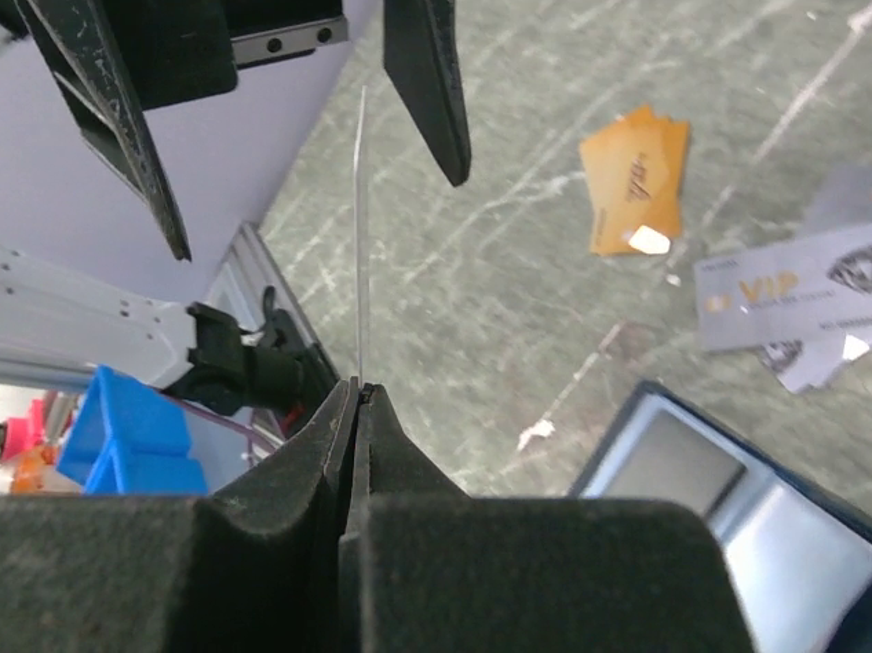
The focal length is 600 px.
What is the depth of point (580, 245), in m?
0.41
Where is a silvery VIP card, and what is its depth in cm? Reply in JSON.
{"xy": [801, 288], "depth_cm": 30.4}
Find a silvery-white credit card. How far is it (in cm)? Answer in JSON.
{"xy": [805, 363], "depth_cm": 29.6}
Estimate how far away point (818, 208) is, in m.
0.31
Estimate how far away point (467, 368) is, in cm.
47.0
